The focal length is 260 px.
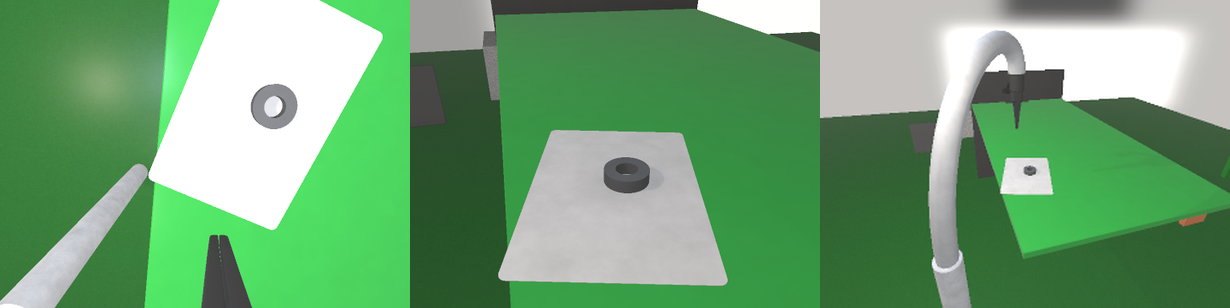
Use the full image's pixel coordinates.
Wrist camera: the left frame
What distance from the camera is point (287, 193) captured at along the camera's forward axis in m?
0.428

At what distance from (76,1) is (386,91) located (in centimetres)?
130.8

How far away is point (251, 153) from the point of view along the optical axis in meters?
0.413

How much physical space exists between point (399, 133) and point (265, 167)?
0.216 meters

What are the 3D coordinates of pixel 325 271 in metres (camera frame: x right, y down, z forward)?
(0.218, 0.212, 0.464)

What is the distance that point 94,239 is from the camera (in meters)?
0.718

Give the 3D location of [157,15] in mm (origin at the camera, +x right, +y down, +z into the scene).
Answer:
(-217, -636, 1188)

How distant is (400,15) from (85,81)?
1.245 meters

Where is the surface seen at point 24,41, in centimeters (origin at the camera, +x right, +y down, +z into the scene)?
(-84.7, -52.6, 121.8)

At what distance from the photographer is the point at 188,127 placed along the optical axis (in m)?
0.404

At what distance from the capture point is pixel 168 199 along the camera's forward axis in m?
0.433

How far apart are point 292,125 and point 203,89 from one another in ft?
0.488

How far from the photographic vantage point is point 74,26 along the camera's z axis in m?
1.202

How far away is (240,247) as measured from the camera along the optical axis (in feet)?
1.487

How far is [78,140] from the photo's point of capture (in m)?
1.326

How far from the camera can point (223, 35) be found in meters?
0.373
